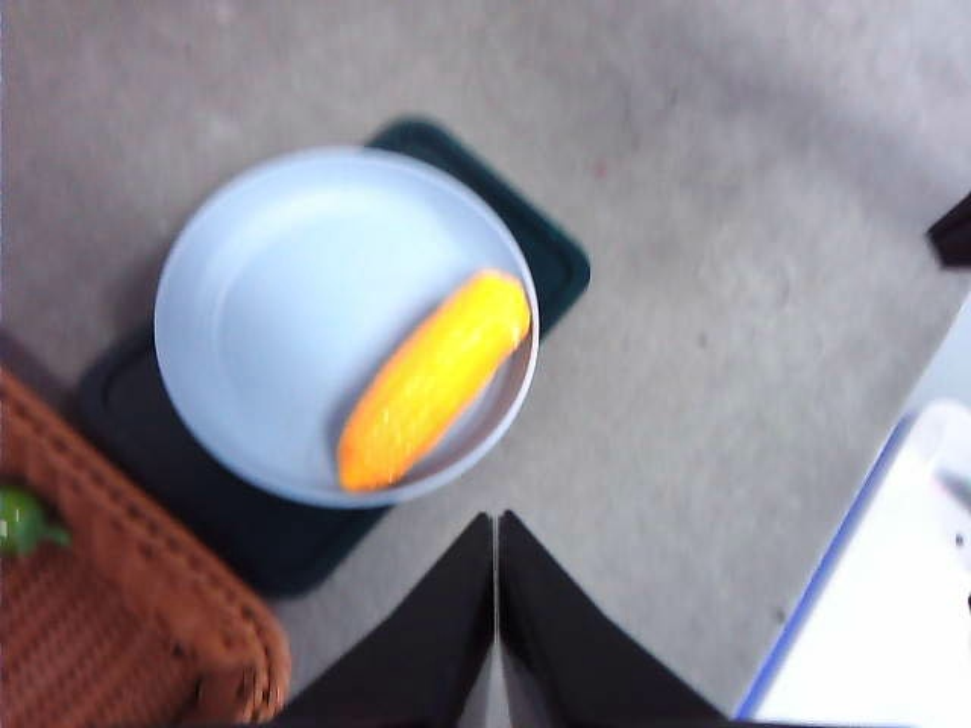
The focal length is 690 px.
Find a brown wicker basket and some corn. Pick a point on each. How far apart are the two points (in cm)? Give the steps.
Brown wicker basket: at (106, 608), depth ≈ 32.3 cm
Corn: at (436, 378), depth ≈ 35.2 cm
Offset in the image plane ≈ 18.5 cm
Depth offset = 35.2 - 32.3 = 2.9 cm
Straight-line distance = √(offset in the image plane² + depth offset²) = √(18.5² + 2.9²) = 18.7 cm
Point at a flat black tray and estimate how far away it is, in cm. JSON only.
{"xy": [229, 517], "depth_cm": 35.3}
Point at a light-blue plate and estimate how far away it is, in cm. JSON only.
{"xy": [290, 290], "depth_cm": 40.4}
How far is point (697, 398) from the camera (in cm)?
43.0
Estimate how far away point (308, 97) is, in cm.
45.7
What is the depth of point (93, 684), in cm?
31.1
